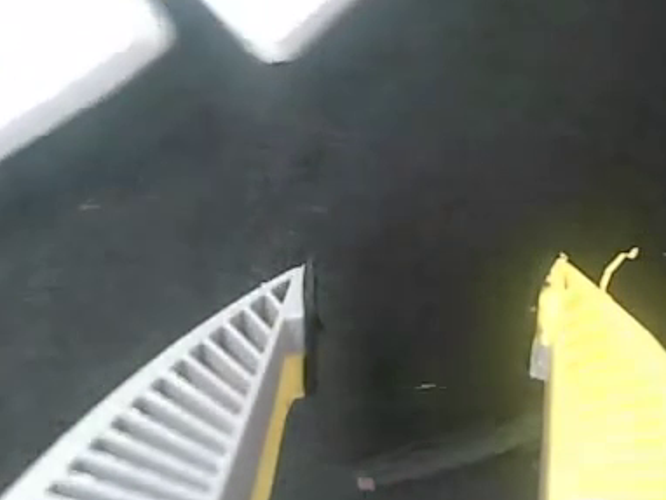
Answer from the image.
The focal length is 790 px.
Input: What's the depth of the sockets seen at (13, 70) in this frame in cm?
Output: 12.7
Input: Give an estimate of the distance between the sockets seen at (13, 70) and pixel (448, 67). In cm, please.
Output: 7.5
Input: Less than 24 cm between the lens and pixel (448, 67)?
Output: yep
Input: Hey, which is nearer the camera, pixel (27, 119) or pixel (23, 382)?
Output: pixel (27, 119)
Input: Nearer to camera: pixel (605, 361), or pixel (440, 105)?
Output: pixel (605, 361)
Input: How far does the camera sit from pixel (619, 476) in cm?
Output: 8.6
